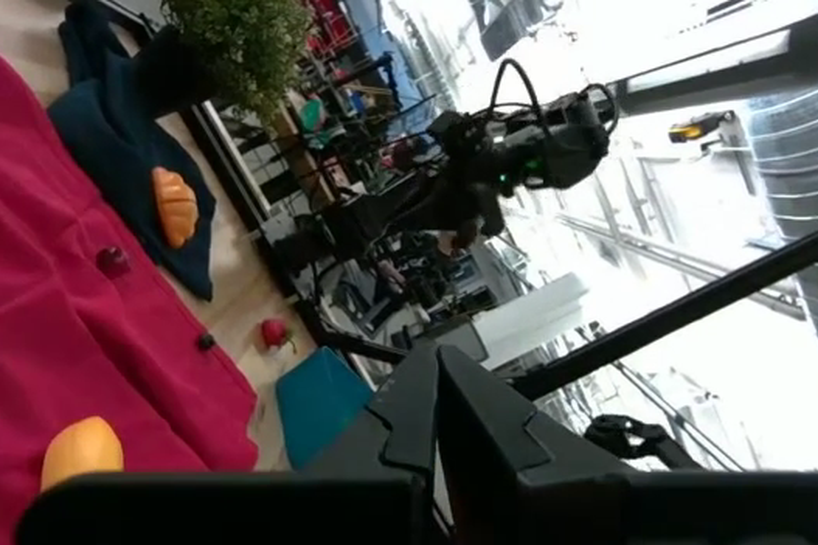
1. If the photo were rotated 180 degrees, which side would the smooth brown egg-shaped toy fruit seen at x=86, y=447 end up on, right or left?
right
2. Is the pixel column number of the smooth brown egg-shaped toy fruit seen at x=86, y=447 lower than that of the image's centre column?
yes
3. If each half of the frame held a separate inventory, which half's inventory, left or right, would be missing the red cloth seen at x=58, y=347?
right
